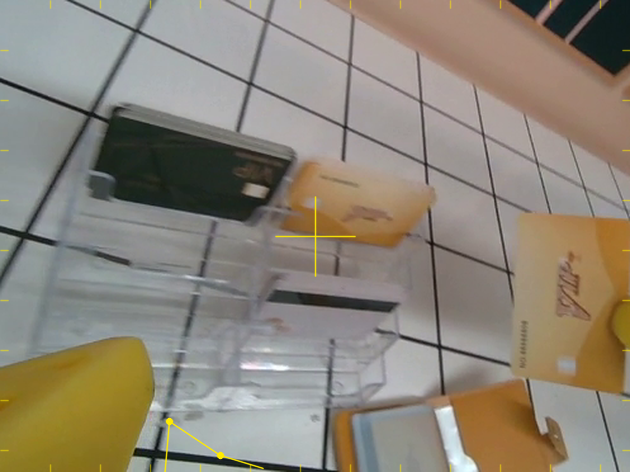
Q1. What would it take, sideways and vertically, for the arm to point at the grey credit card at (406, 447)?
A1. 0.3 inches to the right and 9.1 inches down

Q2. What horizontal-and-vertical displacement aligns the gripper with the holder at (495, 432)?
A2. 2.9 inches to the right and 9.8 inches down

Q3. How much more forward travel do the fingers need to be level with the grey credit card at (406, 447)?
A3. 5.8 inches

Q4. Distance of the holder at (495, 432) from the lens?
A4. 14.1 inches

